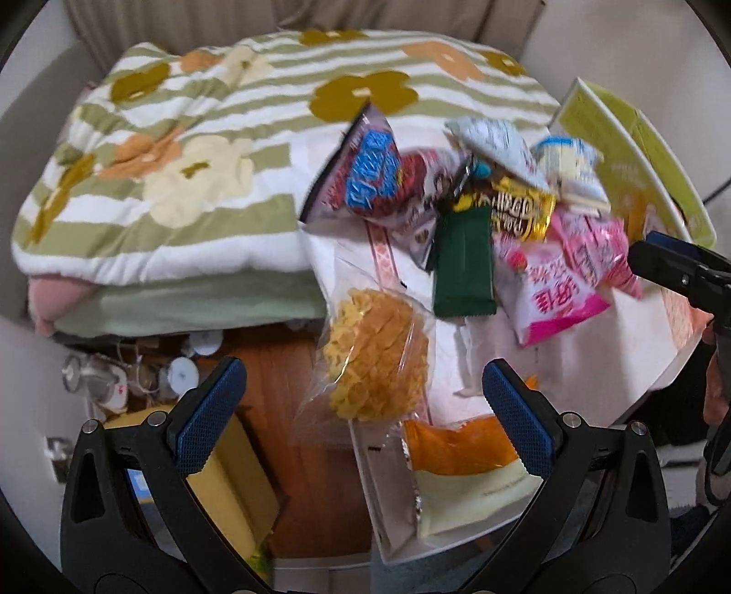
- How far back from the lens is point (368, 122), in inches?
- 7.9 inches.
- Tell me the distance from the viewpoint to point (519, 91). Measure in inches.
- Depth: 28.4 inches.
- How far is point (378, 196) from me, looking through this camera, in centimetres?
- Looks like 19.7 centimetres.
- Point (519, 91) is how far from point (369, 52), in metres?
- About 0.540 metres apart.
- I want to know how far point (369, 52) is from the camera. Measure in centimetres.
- Roughly 69.8 centimetres from the viewpoint.
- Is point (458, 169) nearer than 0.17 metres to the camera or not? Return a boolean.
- false
